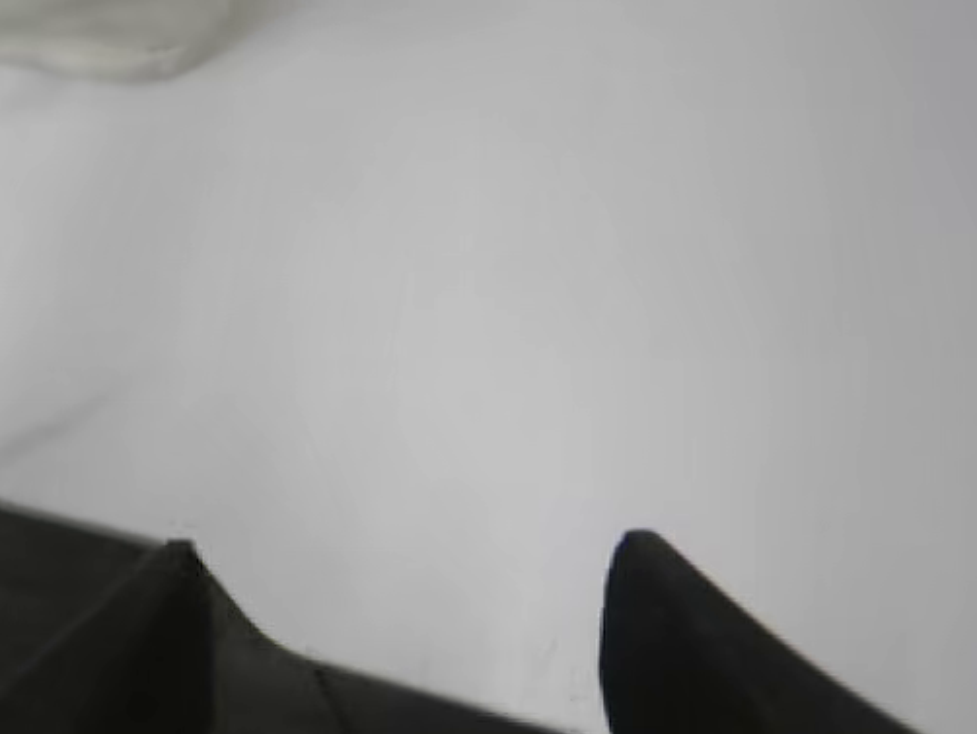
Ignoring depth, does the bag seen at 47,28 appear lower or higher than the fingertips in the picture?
higher

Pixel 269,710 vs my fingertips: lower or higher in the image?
lower

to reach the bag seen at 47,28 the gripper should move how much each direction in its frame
13.5 cm to the left, 5.6 cm up and 30.8 cm forward

